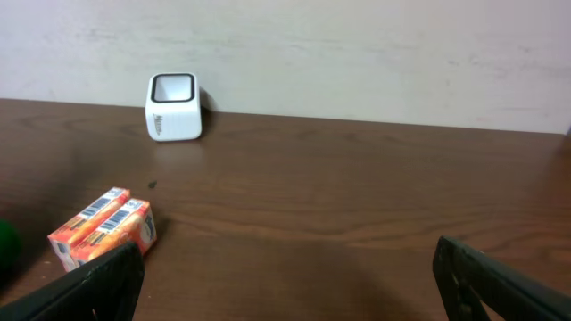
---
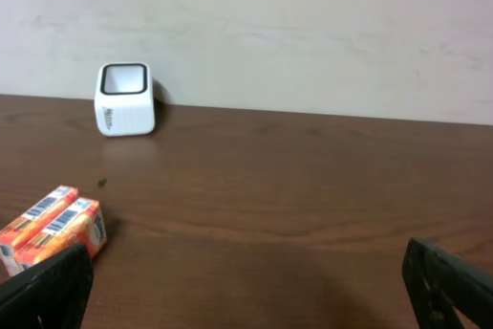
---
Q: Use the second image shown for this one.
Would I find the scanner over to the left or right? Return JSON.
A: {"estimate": "left"}
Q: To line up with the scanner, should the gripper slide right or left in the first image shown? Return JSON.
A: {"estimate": "left"}
